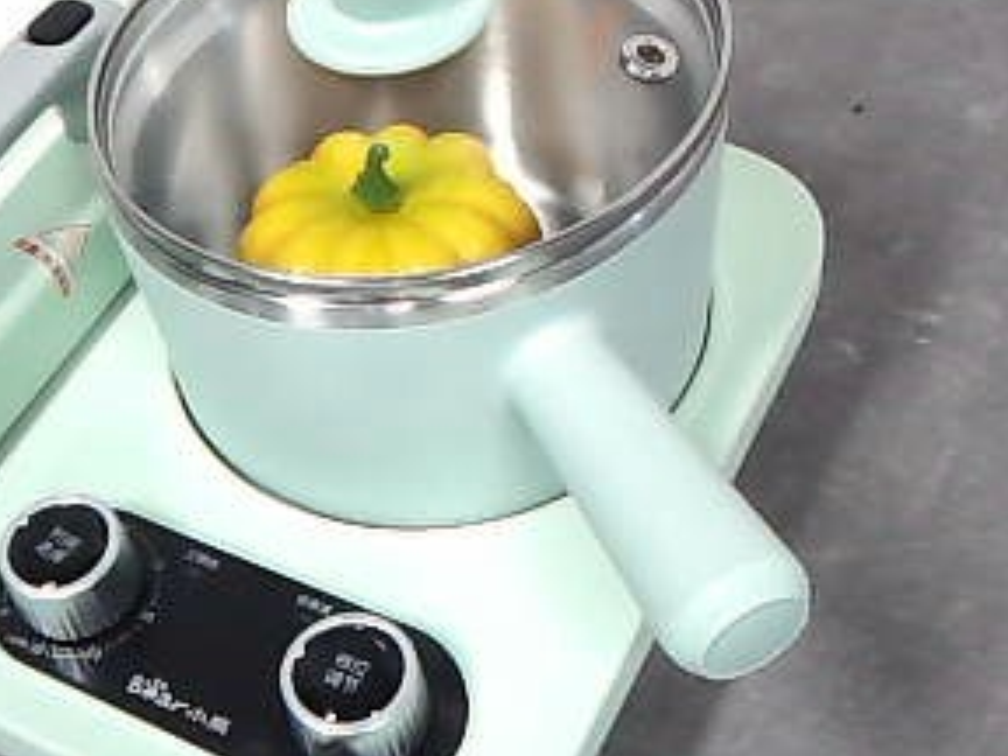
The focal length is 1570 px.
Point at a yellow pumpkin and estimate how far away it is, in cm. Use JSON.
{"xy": [393, 201], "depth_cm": 39.7}
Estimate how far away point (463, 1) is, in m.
0.35
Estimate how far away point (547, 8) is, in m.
0.38
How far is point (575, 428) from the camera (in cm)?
34.9
